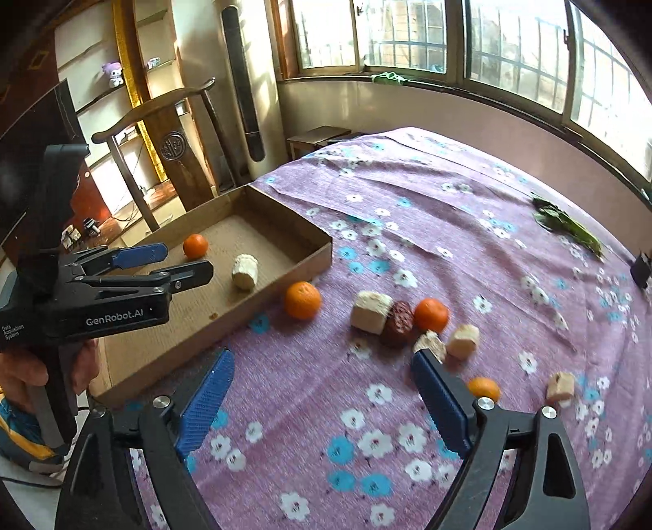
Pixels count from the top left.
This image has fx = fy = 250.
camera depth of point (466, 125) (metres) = 0.904
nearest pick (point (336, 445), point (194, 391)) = point (194, 391)
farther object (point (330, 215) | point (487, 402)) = point (330, 215)
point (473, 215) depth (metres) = 0.312
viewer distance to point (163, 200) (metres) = 1.420
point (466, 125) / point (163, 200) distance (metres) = 1.899
